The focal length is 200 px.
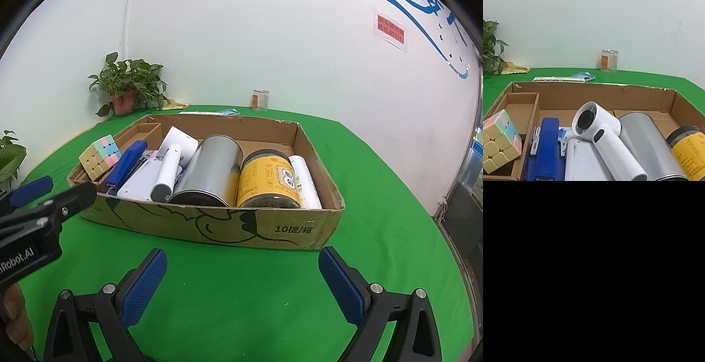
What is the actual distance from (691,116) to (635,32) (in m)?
0.68

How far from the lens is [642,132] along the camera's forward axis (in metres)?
0.28

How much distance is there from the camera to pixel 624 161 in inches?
8.42

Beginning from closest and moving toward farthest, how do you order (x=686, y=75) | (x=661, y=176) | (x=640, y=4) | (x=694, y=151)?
(x=661, y=176) < (x=694, y=151) < (x=640, y=4) < (x=686, y=75)

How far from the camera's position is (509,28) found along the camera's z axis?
0.95m

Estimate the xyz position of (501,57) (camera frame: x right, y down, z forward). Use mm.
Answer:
(-481, -200, 992)

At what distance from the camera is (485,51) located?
2.878ft

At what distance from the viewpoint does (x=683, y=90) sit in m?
0.85

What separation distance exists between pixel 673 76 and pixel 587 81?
570mm

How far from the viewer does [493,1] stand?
0.89 m

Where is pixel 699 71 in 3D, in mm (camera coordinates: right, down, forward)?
(647, -153, 1122)

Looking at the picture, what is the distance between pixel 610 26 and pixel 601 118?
32.04 inches

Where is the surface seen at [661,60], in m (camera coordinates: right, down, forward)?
(0.377, -0.180, 1.084)

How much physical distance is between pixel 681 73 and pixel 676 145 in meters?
0.95

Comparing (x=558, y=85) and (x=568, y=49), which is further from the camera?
(x=568, y=49)

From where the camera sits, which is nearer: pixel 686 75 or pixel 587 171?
pixel 587 171

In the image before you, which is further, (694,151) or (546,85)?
(546,85)

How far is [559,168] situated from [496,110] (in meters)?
0.20

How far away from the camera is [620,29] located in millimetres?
1012

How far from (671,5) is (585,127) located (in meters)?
0.98

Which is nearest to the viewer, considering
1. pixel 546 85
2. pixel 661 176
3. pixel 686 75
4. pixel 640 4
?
pixel 661 176

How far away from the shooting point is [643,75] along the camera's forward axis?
3.380ft

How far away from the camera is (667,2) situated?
97.9 cm
